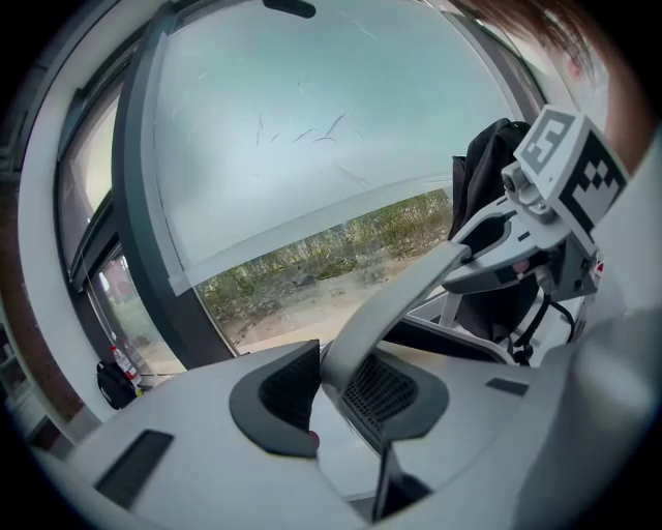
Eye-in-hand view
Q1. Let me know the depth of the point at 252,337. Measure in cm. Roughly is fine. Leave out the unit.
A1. 42

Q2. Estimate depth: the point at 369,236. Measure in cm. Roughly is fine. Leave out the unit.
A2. 40

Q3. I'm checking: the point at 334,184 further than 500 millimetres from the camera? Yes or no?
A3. No.

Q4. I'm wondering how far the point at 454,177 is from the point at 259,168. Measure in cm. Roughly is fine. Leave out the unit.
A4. 47

